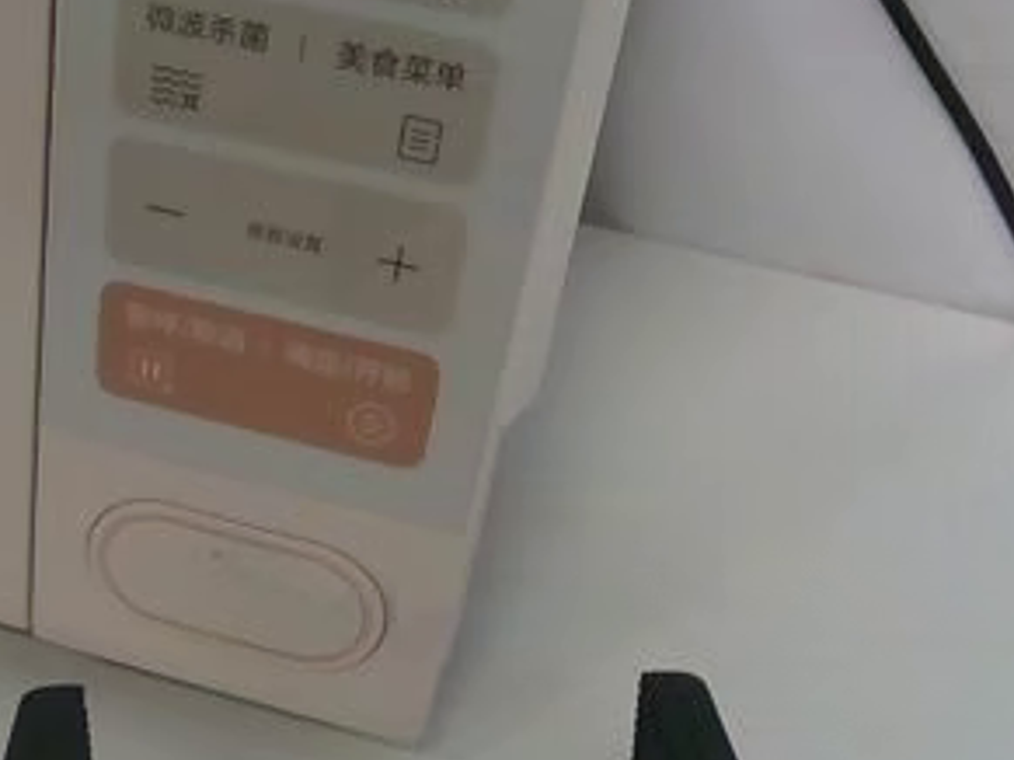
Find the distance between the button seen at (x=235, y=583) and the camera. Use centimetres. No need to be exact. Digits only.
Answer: 26
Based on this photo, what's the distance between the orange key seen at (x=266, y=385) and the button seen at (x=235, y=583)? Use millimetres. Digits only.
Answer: 44
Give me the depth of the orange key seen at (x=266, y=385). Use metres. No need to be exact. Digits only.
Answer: 0.23
